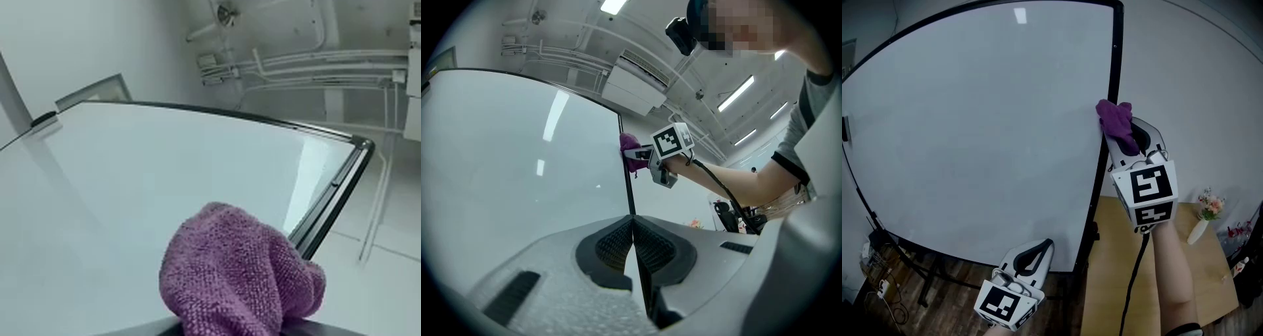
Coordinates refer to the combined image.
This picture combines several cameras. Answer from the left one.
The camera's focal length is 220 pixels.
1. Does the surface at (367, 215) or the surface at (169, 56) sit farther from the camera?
My answer is the surface at (169, 56).
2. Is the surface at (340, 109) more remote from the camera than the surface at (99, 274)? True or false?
true
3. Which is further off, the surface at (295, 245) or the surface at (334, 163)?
Looks like the surface at (334, 163).
